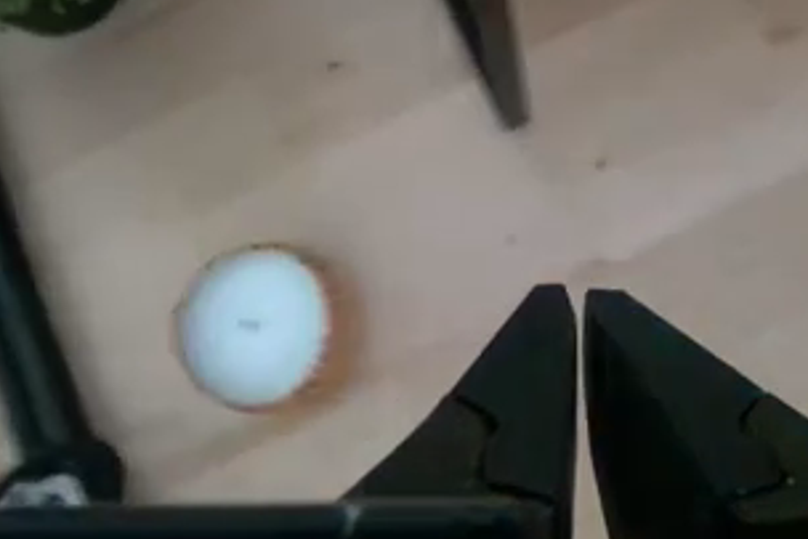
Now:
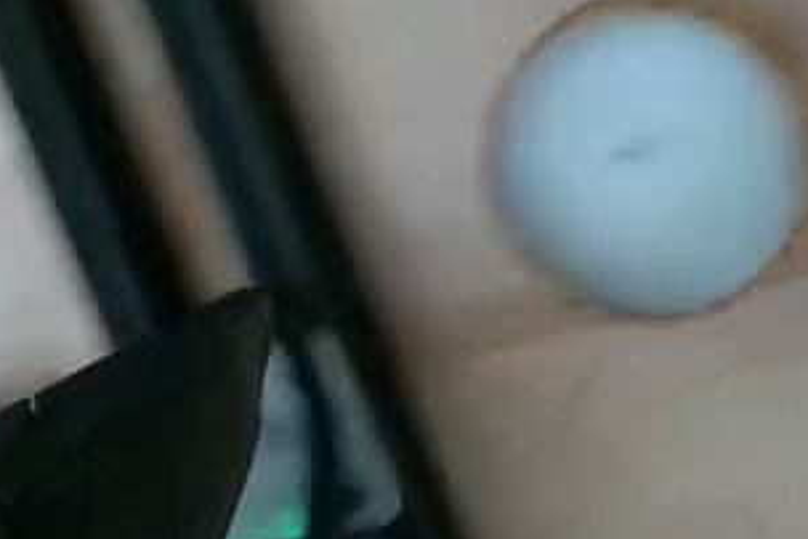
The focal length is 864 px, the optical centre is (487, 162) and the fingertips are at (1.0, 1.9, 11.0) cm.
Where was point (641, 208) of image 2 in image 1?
[250, 351]
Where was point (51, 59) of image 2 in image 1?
out of view
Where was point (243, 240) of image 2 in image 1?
[18, 434]
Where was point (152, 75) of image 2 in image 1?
out of view
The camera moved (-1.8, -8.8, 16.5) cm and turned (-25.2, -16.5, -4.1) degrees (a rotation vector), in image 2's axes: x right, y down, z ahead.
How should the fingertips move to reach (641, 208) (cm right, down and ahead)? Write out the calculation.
In image 1: (250, 351)
Lens distortion: small
Without the rotation = (250, 351) rotated by (25.2, 16.5, 4.1) degrees = (509, -46)
Shift in y = -46 − 208 = -254 px
Pixels from centre = -46 − 162 = -208 px
Depth = (focal length × move down − pixels from centre × move ahead) ÷ shift = (864 × (-8.8) − (-208) × 16.5) ÷ (-254) = (-7603.2 − (-3432)) ÷ (-254) = -4171.2 ÷ (-254) = 16.4 cm
Right of the camera = (x − centre x) × depth ÷ focal length = (641 − 487) × 16.4 ÷ 864 = 2.9 cm
Down from the camera = (y − centre y) × depth ÷ focal length = (208 − 162) × 16.4 ÷ 864 = 0.9 cm
Offset = (right, down, depth) − fingertips = (2.9, 0.9, 16.4) − (1.0, 1.9, 11.0) = (1.9, -1.0, 5.4) cm
Between the fingers? no
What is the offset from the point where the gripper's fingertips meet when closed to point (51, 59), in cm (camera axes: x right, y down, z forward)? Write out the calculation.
In image 1: out of view, so can't triangulate
Estimated depth ≈ 23.9 cm
Right of the camera = (x − centre x) × depth ÷ focal length = (51 − 487) × 23.9 ÷ 864 = -12.1 cm
Down from the camera = (y − centre y) × depth ÷ focal length = (59 − 162) × 23.9 ÷ 864 = -2.8 cm
Offset = (right, down, depth) − fingertips = (-12.1, -2.8, 23.9) − (1.0, 1.9, 11.0) = (-13.1, -4.7, 12.9) cm
Between the fingers? no
